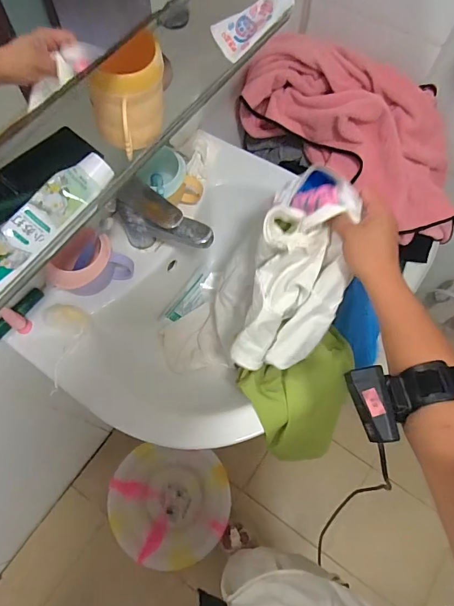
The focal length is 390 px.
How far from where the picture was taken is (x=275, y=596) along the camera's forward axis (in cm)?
41.6

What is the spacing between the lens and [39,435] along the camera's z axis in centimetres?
107.7

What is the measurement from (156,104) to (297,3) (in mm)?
551

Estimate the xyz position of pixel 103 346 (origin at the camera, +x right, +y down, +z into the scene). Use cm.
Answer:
(-18.2, 6.4, 57.0)

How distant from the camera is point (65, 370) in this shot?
54.2cm

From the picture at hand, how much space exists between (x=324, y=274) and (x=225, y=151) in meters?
0.379

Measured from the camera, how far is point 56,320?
0.554 meters

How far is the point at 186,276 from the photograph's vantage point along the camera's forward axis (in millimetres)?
710

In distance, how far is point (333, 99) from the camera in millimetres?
716

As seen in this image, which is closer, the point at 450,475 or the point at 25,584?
the point at 450,475

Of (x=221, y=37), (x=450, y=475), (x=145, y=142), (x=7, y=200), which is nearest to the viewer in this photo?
(x=450, y=475)

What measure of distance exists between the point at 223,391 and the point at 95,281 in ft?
0.890

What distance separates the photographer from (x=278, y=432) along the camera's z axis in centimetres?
53.9

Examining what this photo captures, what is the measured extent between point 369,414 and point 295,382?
173 mm

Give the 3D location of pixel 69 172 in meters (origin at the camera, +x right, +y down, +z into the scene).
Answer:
(-0.162, -0.133, 0.401)

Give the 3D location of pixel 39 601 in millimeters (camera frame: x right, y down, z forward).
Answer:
(-517, 821, 1038)

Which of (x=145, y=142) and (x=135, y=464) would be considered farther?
(x=135, y=464)

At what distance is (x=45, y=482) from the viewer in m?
1.111

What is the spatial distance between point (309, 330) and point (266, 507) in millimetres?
878

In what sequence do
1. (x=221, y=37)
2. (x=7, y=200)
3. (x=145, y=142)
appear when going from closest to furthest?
(x=7, y=200), (x=145, y=142), (x=221, y=37)

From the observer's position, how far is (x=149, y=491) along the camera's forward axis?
112.4 cm

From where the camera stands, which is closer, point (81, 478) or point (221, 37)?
point (221, 37)

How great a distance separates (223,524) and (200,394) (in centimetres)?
60.2
